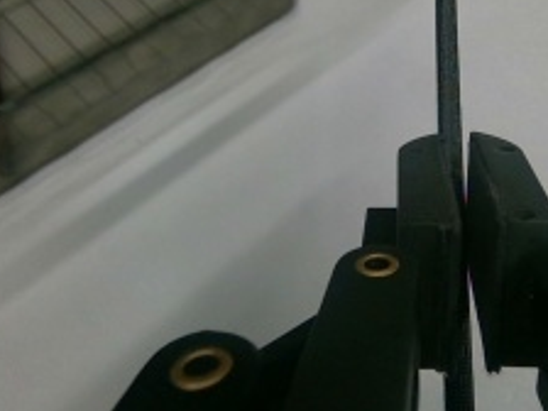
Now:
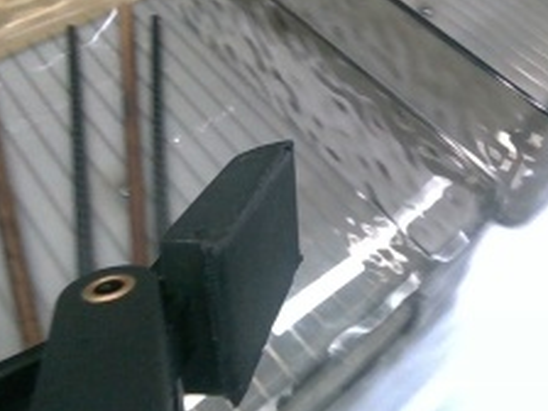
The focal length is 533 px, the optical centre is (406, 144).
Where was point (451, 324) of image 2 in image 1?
[290, 28]
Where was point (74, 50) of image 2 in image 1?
out of view
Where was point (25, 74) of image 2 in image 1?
out of view
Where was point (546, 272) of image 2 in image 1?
out of view
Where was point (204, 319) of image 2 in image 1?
on the gripper
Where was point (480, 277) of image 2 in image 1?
out of view
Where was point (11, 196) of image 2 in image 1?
out of view
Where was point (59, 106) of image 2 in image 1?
out of view
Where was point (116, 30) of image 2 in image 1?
out of view
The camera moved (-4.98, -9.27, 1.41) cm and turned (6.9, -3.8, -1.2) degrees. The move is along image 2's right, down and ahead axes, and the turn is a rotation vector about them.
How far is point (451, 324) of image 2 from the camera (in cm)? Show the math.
Match in image 1: (290, 28)
Lens distortion: small
With the camera's turn undone = (290, 28) rotated by (-6.9, 3.8, 1.2) degrees = (330, 93)
Parallax in y = 93 - 324 = -231 px
Pixels from centre = 93 - 144 = -51 px
Depth = (focal length × move down - pixels from centre × move ahead) / parallax = (533 × (-9.27) - (-51) × 1.41) / (-231) = (-4940.91 - (-71.91)) / (-231) = -4869 / (-231) = 21.1 cm
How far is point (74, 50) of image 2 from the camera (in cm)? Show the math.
Match in image 1: out of view, so can't triangulate
Depth ≈ 26.9 cm
